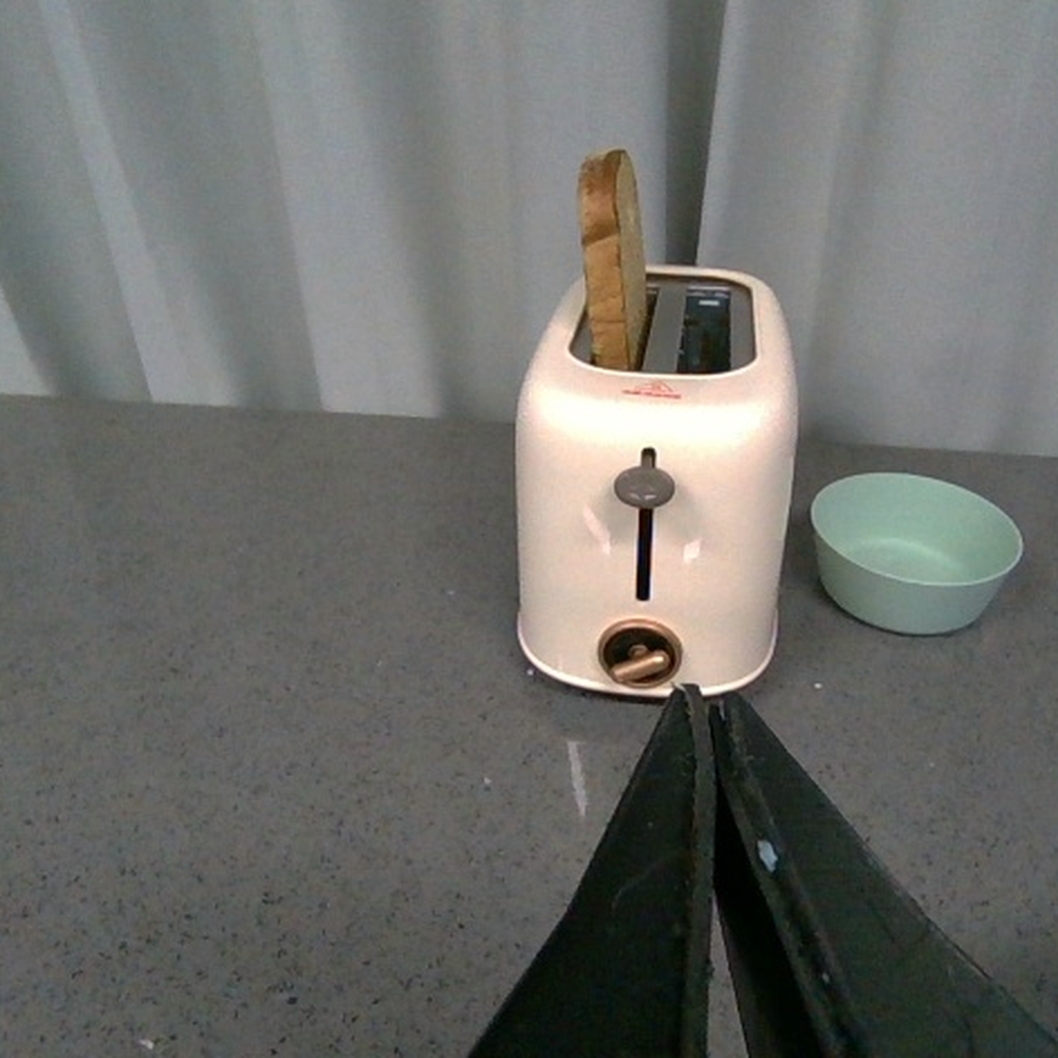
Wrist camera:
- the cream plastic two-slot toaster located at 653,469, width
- Roughly 11.8 centimeters.
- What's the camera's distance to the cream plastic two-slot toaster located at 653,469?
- Depth: 35.6 centimeters.
